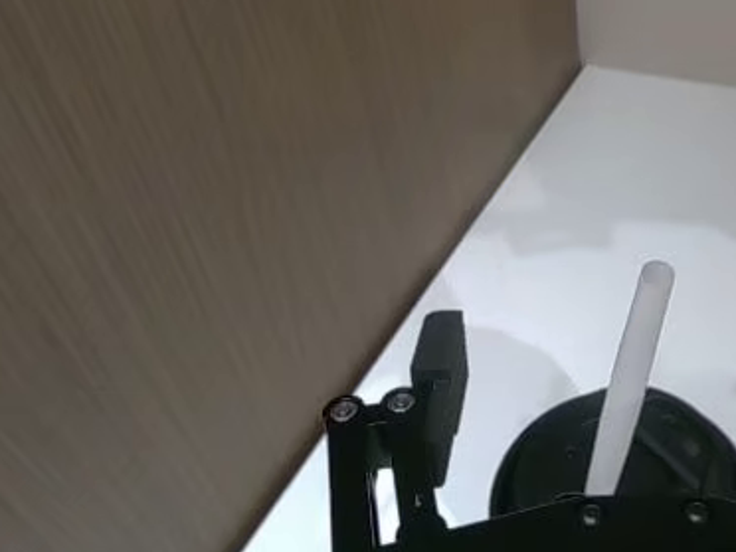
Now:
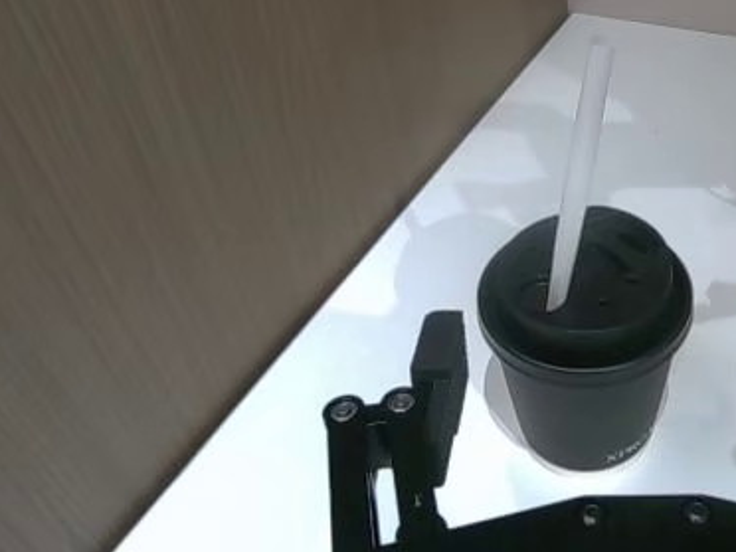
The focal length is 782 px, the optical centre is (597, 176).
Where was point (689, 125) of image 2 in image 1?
[724, 205]
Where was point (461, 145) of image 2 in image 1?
[467, 235]
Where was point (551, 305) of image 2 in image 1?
hidden
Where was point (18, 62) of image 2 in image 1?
out of view
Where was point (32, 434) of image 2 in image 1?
out of view
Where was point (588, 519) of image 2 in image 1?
on the gripper
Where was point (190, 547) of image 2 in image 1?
out of view
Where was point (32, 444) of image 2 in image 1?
out of view
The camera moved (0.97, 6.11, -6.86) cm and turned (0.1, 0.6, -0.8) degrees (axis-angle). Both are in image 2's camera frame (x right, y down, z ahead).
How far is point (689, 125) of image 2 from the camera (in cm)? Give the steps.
Match in image 1: (724, 205)
Lens distortion: small
Corrected for the turn = (724, 205) rotated by (-0.1, -0.6, 0.8) degrees = (715, 208)
Shift in y = 208 - 125 = 83 px
Pixels from centre = 208 - 176 = 32 px
Depth = (focal length × move down - pixels from centre × move ahead) / shift = (782 × 6.11 - 32 × (-6.86)) / 83 = (4778.02 - (-219.52)) / 83 = 4997.54 / 83 = 60.2 cm
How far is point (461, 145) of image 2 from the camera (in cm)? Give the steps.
Match in image 1: (467, 235)
Lens distortion: small
Corrected for the turn = (467, 235) rotated by (-0.1, -0.6, 0.8) degrees = (458, 235)
Shift in y = 235 - 145 = 90 px
Pixels from centre = 235 - 176 = 59 px
Depth = (focal length × move down - pixels from centre × move ahead) / shift = (782 × 6.11 - 59 × (-6.86)) / 90 = (4778.02 - (-404.74)) / 90 = 5182.76 / 90 = 57.6 cm
